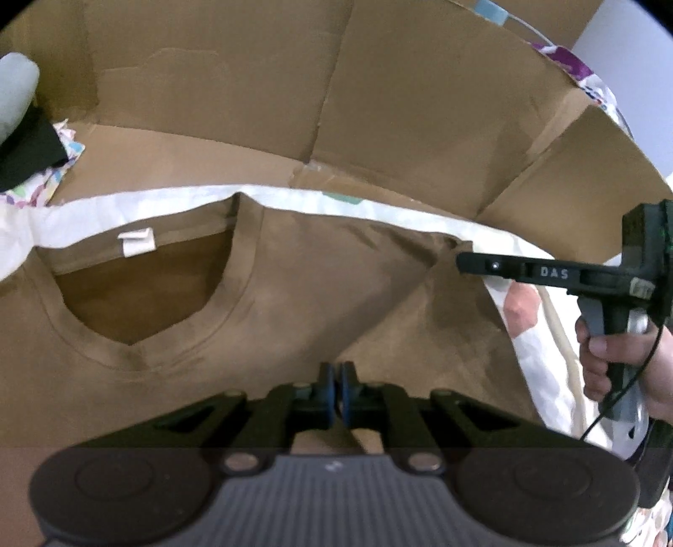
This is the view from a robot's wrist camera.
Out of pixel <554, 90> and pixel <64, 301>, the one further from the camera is pixel <554, 90>.
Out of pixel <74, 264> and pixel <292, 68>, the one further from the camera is pixel <292, 68>.
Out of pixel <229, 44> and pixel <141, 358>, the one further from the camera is pixel <229, 44>.
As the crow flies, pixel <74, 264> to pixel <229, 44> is 0.23 meters.
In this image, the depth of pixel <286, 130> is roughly 0.29 meters.
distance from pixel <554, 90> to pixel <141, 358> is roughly 0.39 meters
